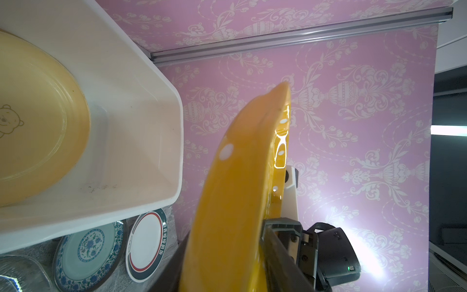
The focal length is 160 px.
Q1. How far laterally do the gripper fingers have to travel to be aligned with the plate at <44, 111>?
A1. Estimate: 0.286 m to the left.

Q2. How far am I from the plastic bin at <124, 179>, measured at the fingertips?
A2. It's 0.365 m.

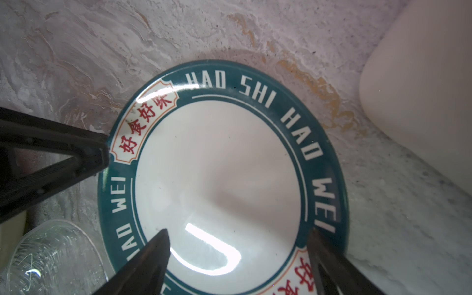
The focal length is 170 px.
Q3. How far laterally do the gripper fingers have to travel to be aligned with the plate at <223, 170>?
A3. Estimate: 0.010 m to the left.

